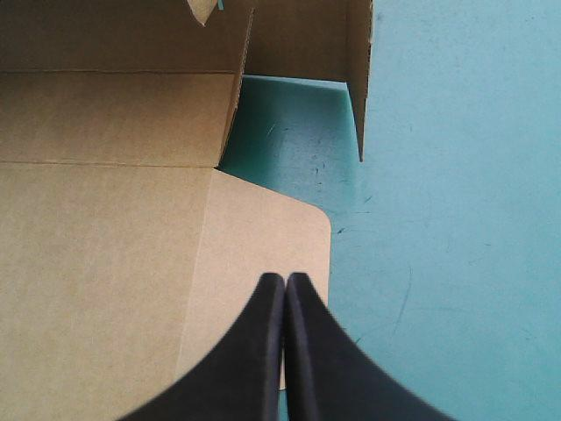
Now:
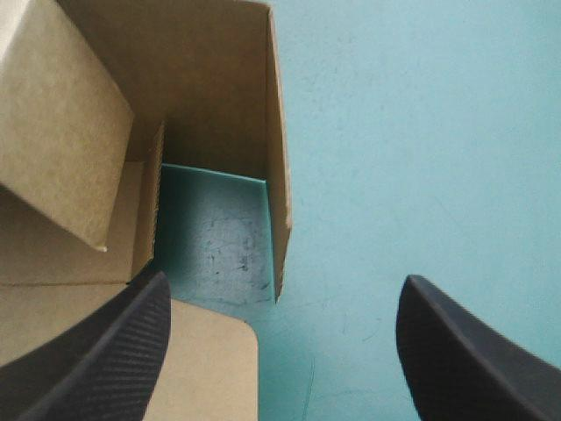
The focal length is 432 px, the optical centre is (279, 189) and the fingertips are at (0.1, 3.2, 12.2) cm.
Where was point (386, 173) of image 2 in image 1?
[505, 107]
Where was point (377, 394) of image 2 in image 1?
[481, 315]
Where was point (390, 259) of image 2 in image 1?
[506, 188]
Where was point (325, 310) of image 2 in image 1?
[428, 229]
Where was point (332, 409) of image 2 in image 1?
[430, 322]
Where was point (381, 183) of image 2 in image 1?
[500, 117]
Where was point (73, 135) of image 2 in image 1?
out of view
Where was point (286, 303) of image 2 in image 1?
[384, 218]
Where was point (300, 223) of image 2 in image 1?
[406, 147]
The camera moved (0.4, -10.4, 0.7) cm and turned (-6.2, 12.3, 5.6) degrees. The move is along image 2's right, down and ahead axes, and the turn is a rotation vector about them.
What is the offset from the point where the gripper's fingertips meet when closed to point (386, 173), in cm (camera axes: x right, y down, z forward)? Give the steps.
In image 1: (505, 107)
Lens distortion: small
With the camera's turn undone = (505, 107) rotated by (6.2, -12.3, -5.6) degrees = (391, 50)
Disparity in y = 50 − 173 = -123 px
Pixels from centre = 50 − 189 = -139 px
Depth = (focal length × move down − pixels from centre × move ahead) / disparity = (432 × (-10.4) − (-139) × 0.7) / (-123) = (-4492.8 − (-97.3)) / (-123) = -4395.5 / (-123) = 35.7 cm
Right of the camera = (x − centre x) × depth / focal length = (386 − 279) × 35.7 / 432 = 8.8 cm
Down from the camera = (y − centre y) × depth / focal length = (173 − 189) × 35.7 / 432 = -1.3 cm
Offset = (right, down, depth) − fingertips = (8.8, -1.3, 35.7) − (0.1, 3.2, 12.2) = (8.7, -4.5, 23.5) cm
Between the fingers? no
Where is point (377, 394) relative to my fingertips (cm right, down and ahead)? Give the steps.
In image 1: (481, 315)
Lens distortion: small
With the camera's turn undone = (481, 315) rotated by (6.2, -12.3, -5.6) degrees = (382, 244)
Disparity in y = 244 − 394 = -150 px
Pixels from centre = 244 − 189 = 55 px
Depth = (focal length × move down − pixels from centre × move ahead) / disparity = (432 × (-10.4) − 55 × 0.7) / (-150) = (-4492.8 − 38.5) / (-150) = -4531.3 / (-150) = 30.2 cm
Right of the camera ≈ 6.8 cm
Down from the camera ≈ 14.1 cm
Offset = (right, down, depth) − fingertips = (6.8, 14.1, 30.2) − (0.1, 3.2, 12.2) = (6.7, 10.9, 18.0) cm
Between the fingers? no
